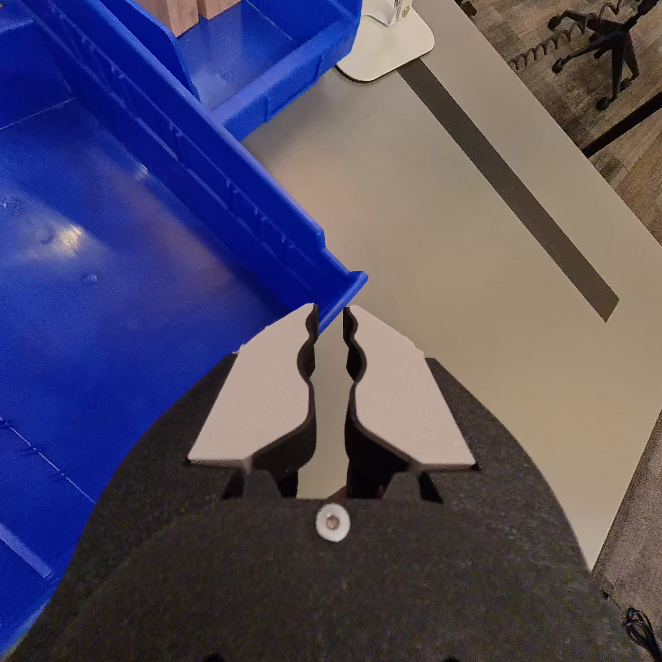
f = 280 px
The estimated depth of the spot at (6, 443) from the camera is 16.4 centimetres.
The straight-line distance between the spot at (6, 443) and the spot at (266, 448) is 20.6 centimetres.
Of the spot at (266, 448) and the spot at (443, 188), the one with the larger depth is the spot at (443, 188).
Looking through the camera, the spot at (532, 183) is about 35.9 centimetres away.
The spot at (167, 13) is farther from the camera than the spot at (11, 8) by 6.1 centimetres.
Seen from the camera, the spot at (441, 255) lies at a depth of 29.6 centimetres.
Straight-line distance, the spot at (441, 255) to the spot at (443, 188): 8.5 centimetres.
